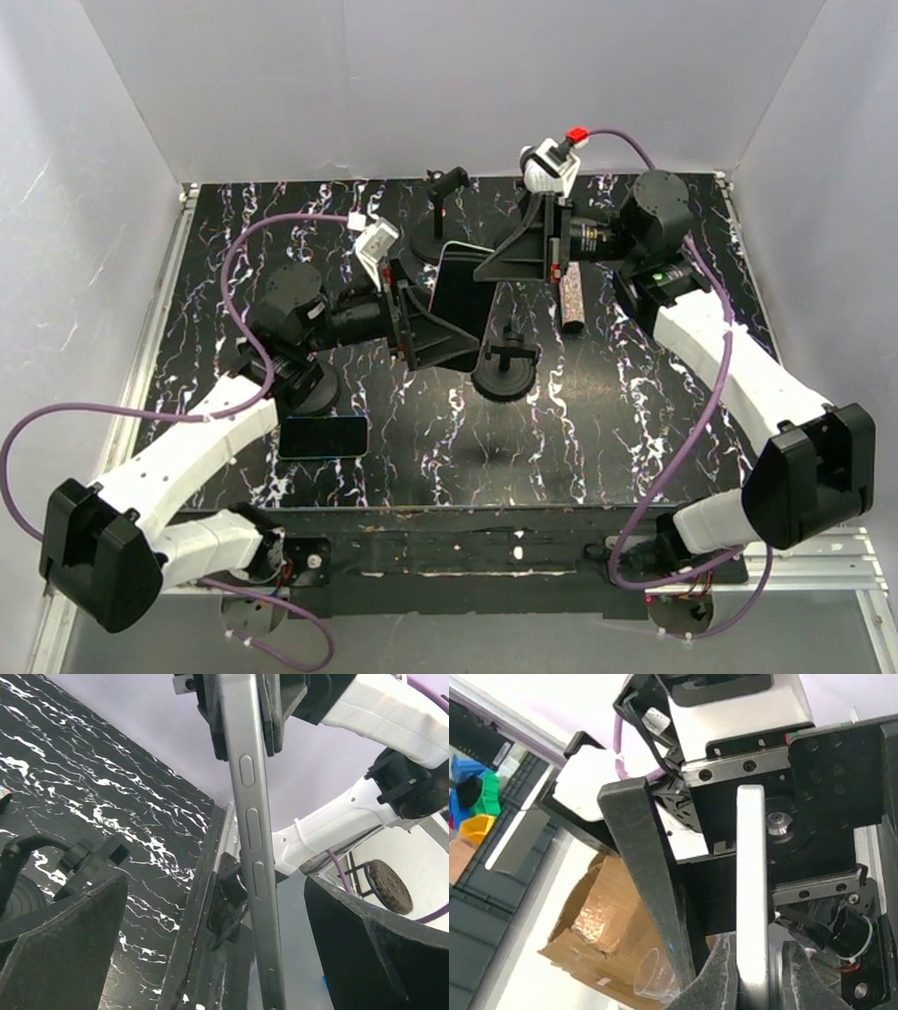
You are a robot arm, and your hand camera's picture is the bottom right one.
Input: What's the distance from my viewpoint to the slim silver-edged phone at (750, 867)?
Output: 12.2 centimeters or so.
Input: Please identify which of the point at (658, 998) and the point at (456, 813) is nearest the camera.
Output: The nearer one is the point at (658, 998).
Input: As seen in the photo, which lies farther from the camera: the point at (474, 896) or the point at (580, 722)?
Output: The point at (474, 896), I'd say.
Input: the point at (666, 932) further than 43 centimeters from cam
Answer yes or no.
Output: No
